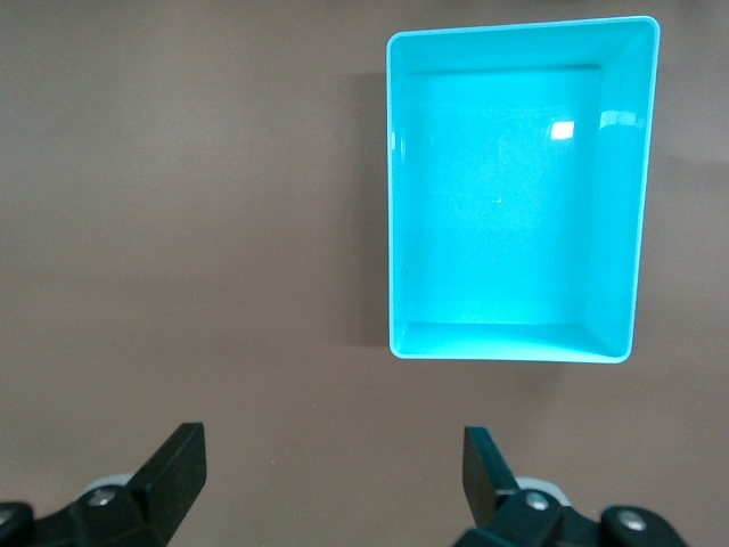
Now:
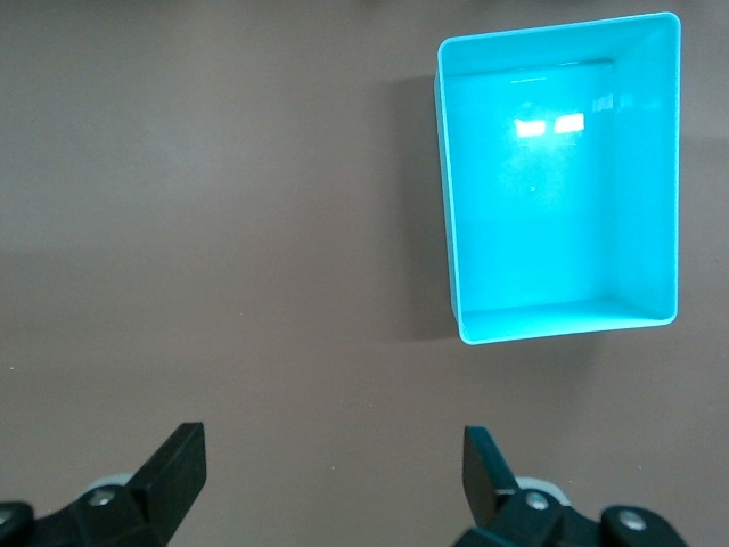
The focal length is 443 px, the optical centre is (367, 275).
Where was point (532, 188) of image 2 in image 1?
[498, 199]
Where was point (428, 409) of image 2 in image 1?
[371, 418]
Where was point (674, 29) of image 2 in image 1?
[653, 35]
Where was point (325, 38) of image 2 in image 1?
[293, 25]
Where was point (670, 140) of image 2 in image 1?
[640, 161]
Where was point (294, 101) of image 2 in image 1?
[258, 90]
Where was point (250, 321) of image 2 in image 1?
[202, 307]
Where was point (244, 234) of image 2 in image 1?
[202, 219]
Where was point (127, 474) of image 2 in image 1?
[81, 439]
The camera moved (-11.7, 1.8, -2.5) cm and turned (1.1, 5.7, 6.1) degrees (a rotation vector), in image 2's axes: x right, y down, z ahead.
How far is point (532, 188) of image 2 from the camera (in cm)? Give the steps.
Match in image 1: (498, 199)
Lens distortion: small
Corrected for the turn = (498, 199) rotated by (-1.1, -5.7, -6.1) degrees = (443, 199)
Disparity in x = 443 - 532 = -89 px
Pixels from centre = 443 - 367 = 76 px
Depth = (focal length * move right - pixels from centre * move ahead) / disparity = (443 * (-11.7) - 76 * (-2.5)) / (-89) = (-5183.1 - (-190)) / (-89) = -4993.1 / (-89) = 56.1 cm
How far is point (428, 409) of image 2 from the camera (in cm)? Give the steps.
Match in image 1: (371, 418)
Lens distortion: small
Corrected for the turn = (371, 418) rotated by (-1.1, -5.7, -6.1) degrees = (343, 429)
Disparity in x = 343 - 428 = -85 px
Pixels from centre = 343 - 367 = -24 px
Depth = (focal length * move right - pixels from centre * move ahead) / disparity = (443 * (-11.7) - (-24) * (-2.5)) / (-85) = (-5183.1 - 60) / (-85) = -5243.1 / (-85) = 61.7 cm
